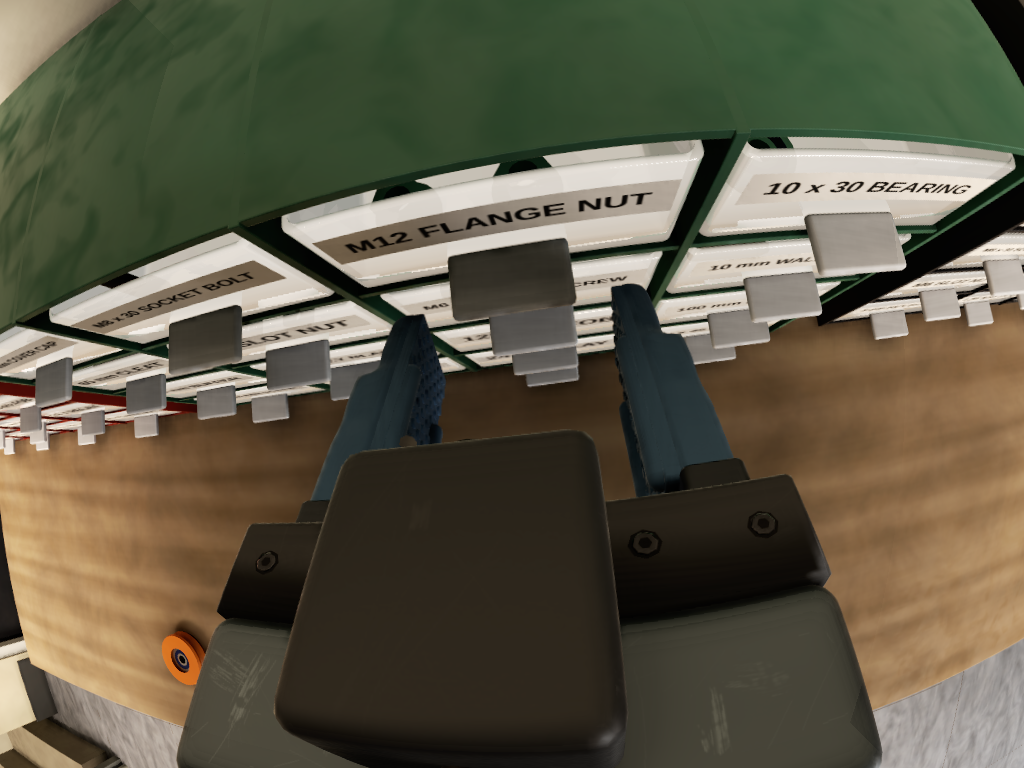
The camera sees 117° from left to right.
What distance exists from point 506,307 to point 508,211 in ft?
0.110

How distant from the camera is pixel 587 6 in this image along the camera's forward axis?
0.337 feet

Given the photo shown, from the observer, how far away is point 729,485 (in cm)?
7.1

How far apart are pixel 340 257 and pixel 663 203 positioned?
0.099 metres

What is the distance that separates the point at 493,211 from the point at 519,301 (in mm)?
33

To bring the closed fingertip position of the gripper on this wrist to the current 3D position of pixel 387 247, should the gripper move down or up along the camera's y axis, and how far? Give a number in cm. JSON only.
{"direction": "up", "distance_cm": 2.6}

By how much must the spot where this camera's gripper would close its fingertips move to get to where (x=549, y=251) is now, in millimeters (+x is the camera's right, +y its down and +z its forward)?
(8, -27, -3)

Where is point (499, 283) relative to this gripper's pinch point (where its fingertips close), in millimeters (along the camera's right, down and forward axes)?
(-7, -17, -1)

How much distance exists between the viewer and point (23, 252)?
0.419ft

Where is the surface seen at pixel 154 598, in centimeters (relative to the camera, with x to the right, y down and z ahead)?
(-41.1, 24.7, 43.6)

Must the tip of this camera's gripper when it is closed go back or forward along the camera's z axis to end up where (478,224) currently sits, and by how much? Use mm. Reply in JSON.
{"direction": "back", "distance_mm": 20}

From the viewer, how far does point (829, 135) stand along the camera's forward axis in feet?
0.308

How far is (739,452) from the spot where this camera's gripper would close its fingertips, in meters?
0.290

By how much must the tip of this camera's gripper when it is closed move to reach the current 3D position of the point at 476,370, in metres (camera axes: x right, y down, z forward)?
(-0.032, 0.004, 0.246)

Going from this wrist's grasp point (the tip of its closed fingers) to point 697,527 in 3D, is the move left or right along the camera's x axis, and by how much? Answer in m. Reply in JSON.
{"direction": "right", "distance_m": 0.023}

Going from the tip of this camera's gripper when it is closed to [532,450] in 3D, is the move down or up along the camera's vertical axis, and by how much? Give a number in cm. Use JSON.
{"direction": "down", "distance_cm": 2.2}

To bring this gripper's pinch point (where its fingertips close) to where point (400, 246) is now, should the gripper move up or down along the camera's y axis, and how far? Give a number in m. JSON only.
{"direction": "up", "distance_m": 0.026}

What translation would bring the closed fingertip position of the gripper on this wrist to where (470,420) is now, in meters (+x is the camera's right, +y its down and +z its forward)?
(-0.037, 0.045, 0.248)

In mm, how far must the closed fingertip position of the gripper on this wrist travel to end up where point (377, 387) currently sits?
53

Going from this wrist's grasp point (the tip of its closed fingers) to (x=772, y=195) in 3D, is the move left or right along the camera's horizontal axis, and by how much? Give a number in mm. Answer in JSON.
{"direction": "right", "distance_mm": 75}
